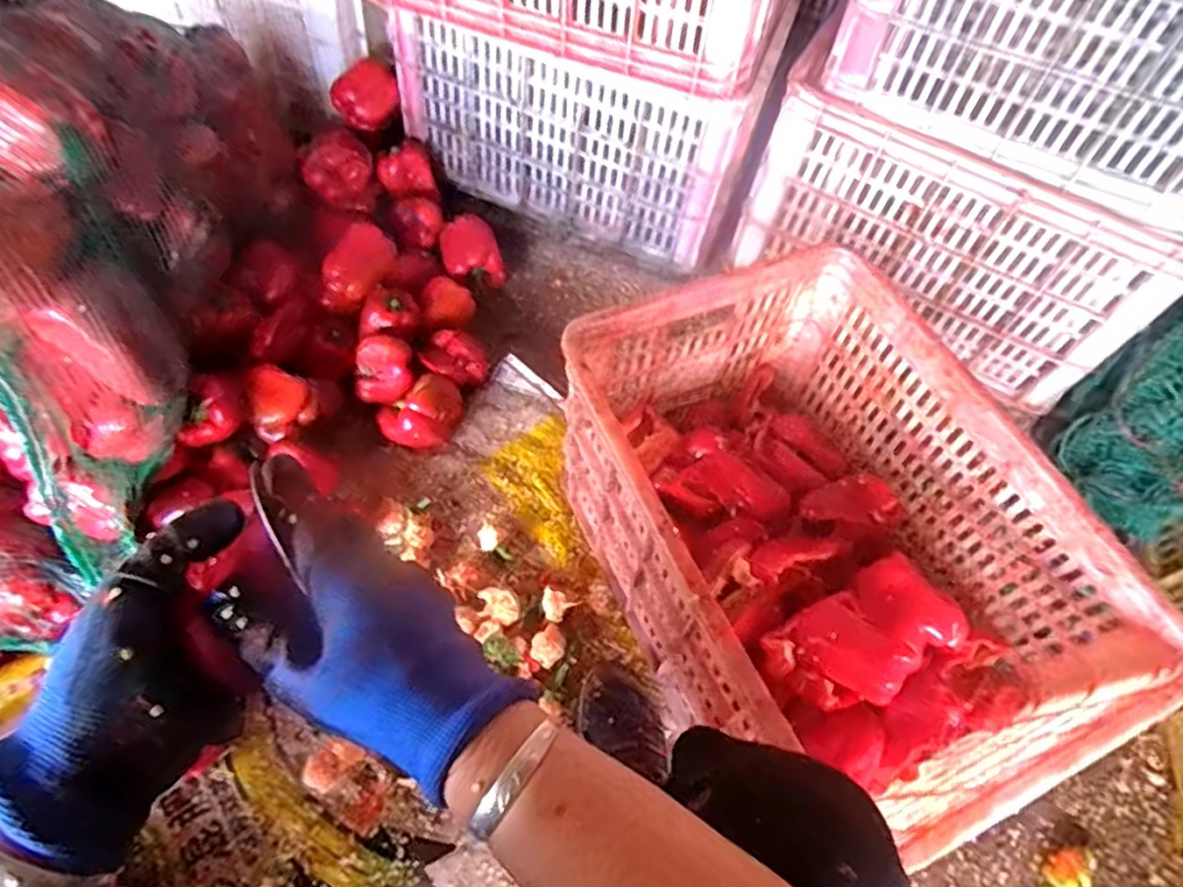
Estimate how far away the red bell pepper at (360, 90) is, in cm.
100.4
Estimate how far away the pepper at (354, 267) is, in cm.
91.9
